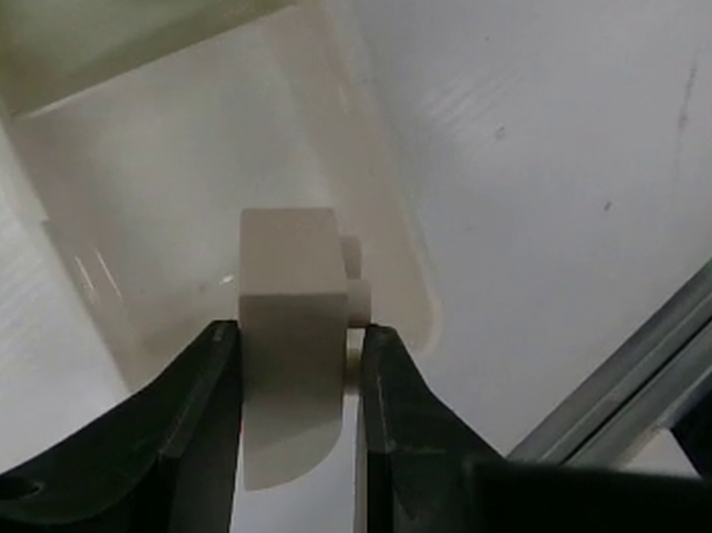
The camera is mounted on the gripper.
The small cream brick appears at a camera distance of 13.3 centimeters.
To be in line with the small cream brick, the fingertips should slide 0.1 centimeters to the right.
